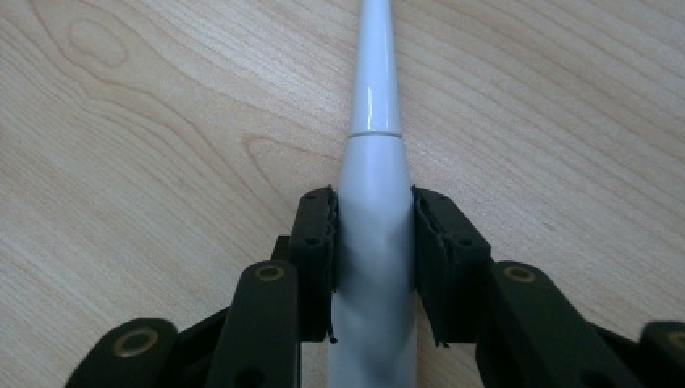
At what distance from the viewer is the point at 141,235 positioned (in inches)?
4.70

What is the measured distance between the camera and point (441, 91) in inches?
4.45

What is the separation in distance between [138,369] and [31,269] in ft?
0.35

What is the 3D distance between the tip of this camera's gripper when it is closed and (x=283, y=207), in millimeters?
28

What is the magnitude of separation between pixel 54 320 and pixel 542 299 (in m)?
0.15

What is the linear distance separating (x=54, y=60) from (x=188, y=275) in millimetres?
92

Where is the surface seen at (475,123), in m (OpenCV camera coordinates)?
(0.043, -0.022, 0.112)

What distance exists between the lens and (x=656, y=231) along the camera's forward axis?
0.11m

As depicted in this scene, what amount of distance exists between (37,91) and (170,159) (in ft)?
0.19

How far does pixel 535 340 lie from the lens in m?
0.05

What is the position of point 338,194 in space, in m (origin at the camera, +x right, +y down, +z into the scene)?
(-0.001, 0.000, 0.089)

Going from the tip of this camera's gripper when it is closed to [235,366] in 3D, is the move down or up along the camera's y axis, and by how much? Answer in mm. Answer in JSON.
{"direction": "down", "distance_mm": 17}

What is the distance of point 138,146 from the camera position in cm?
12.1

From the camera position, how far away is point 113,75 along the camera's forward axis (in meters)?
0.12

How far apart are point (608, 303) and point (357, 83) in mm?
100

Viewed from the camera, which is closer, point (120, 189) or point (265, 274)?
point (265, 274)

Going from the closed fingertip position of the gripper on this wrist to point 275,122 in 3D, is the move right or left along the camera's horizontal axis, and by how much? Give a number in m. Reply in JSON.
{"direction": "left", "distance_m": 0.031}

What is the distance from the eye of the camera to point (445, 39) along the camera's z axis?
0.373ft

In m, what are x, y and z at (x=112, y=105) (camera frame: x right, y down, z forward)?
(-0.081, -0.031, 0.123)

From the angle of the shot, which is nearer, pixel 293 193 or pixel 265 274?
pixel 265 274

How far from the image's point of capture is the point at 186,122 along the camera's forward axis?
0.12 metres

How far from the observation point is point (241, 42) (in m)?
0.12

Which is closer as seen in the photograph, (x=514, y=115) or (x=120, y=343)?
(x=120, y=343)

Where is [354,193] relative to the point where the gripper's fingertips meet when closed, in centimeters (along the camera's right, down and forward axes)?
(-0.6, -0.7, -2.7)

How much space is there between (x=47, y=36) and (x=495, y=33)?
156mm
